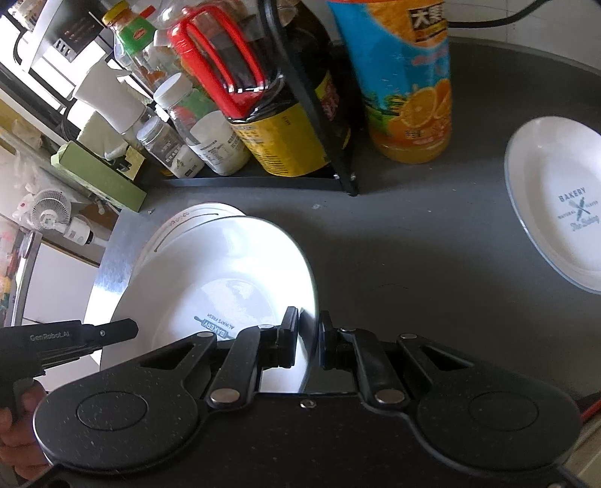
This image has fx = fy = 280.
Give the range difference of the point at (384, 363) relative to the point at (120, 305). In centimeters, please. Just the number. -11.3
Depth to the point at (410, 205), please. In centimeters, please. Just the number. 23.1
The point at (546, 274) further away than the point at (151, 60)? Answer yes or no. no
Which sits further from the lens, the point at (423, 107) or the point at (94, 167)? point at (94, 167)
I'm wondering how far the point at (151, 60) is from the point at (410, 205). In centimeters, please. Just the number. 29.9
